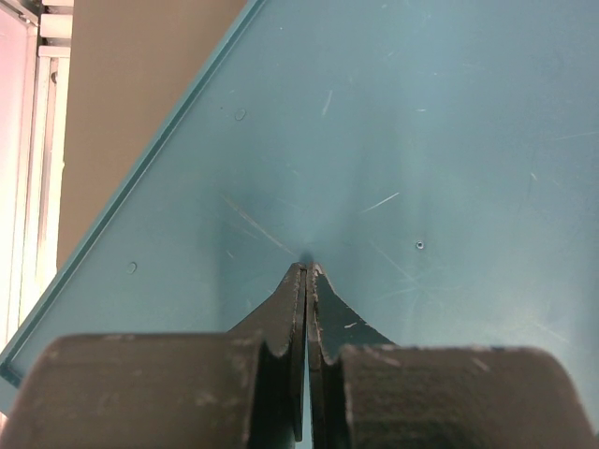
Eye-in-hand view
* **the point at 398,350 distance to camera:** 3 cm.
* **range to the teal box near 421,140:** 15 cm.
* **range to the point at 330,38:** 15 cm.
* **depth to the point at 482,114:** 15 cm.
